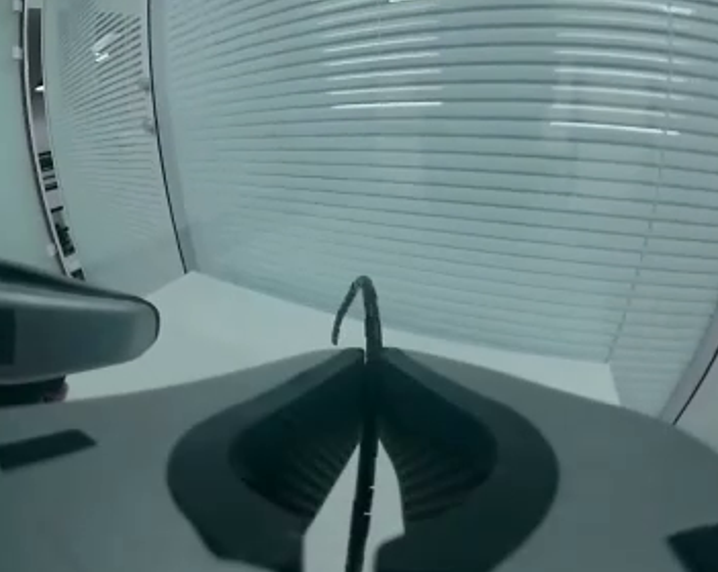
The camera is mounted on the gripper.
Q1. Depth reading at pixel <428, 199> (centimetres)? No need to be exact. Tell me briefly.
A1. That's 40 cm.

Q2. Depth reading at pixel <181, 325> (centimetres)? No need to be exact. Tell me briefly.
A2. That's 48 cm.

Q3. Depth reading at pixel <375, 21> (centimetres)? No need to be exact. Tell me briefly.
A3. That's 30 cm.

